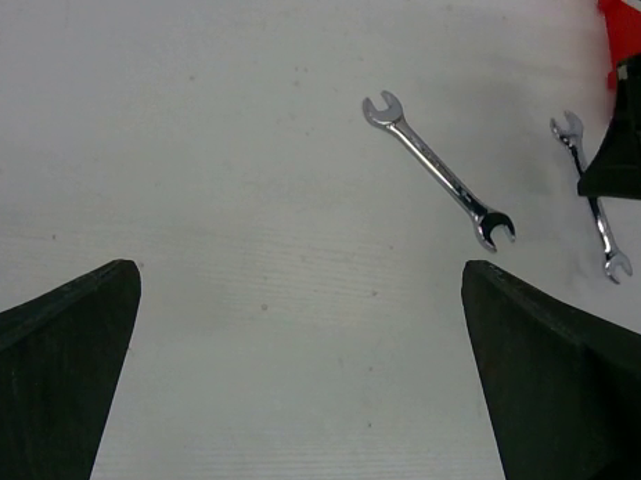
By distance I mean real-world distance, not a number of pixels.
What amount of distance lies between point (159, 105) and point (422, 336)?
0.269 metres

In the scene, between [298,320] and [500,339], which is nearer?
[500,339]

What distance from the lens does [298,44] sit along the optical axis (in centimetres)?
45.1

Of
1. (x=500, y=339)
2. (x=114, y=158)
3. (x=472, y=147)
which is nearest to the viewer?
(x=500, y=339)

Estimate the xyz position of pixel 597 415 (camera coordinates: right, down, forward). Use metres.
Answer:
(0.040, 0.026, 0.080)

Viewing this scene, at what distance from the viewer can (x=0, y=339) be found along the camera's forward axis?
90 mm

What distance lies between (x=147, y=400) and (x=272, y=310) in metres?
0.103

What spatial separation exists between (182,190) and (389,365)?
7.97 inches

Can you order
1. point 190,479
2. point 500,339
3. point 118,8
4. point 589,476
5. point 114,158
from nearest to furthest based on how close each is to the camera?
point 589,476
point 500,339
point 190,479
point 114,158
point 118,8

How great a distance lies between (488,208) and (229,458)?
0.923ft

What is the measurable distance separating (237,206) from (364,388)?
0.163 meters

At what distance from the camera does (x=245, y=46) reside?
1.439 feet

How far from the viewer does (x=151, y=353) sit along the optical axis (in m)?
0.370

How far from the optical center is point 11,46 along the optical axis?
392mm

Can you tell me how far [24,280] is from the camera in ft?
1.181

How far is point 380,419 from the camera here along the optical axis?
39.8 cm

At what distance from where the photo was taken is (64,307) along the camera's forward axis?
10.9 centimetres

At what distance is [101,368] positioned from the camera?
0.127 meters

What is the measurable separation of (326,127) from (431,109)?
0.099 m

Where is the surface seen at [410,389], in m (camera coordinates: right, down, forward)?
(0.067, 0.111, 0.408)

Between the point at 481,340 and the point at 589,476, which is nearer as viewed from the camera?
the point at 589,476

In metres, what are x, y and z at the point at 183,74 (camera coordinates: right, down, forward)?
(-0.108, -0.131, 0.420)

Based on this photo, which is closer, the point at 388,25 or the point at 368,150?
the point at 368,150
